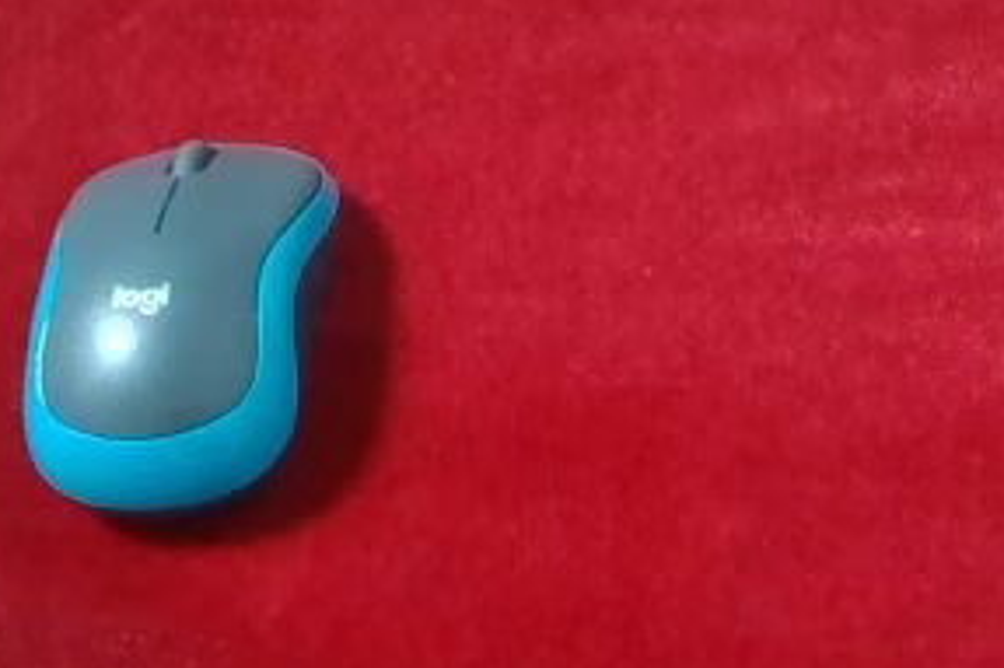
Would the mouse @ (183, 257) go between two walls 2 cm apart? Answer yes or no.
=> No.
